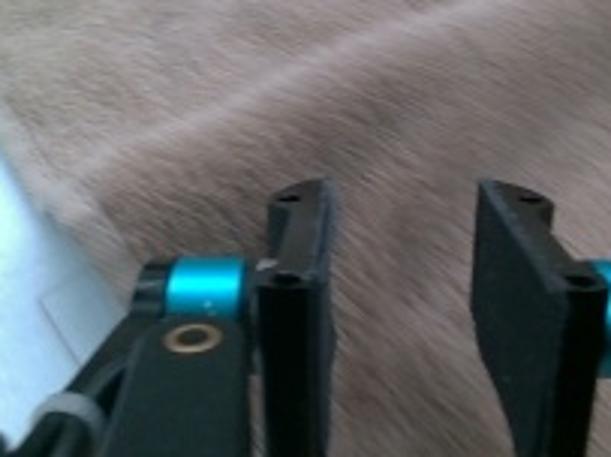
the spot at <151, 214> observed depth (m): 0.121
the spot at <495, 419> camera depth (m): 0.118
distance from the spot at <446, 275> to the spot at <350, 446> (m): 0.039
